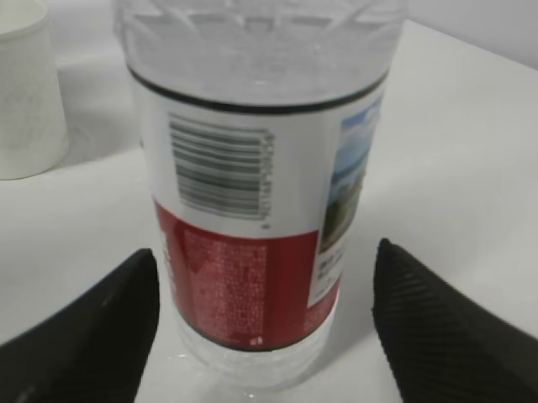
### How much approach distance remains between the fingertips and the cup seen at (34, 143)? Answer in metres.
About 0.125 metres

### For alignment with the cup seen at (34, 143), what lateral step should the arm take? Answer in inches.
Left 5.0 inches

